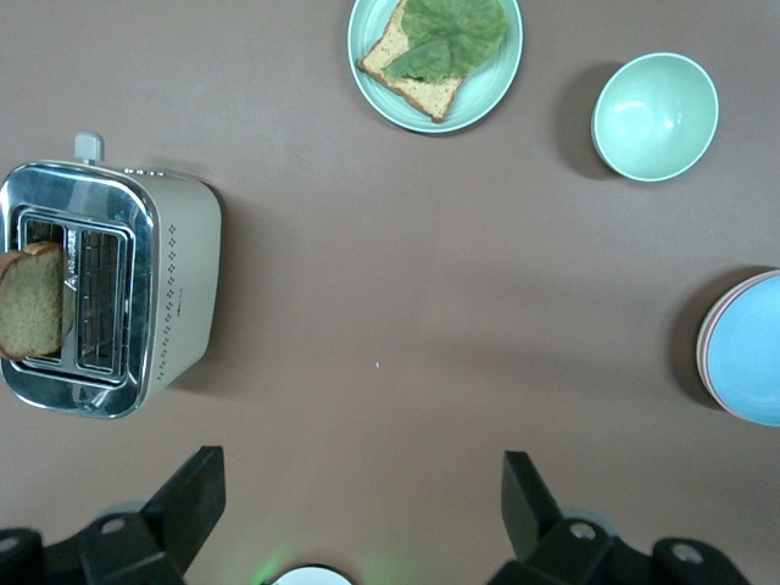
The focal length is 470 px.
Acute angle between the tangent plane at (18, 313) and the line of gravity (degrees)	9
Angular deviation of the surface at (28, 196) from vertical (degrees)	87
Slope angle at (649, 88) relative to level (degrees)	25
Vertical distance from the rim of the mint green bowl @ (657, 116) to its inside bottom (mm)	32
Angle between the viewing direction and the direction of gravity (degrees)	11
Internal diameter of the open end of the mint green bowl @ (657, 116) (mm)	126
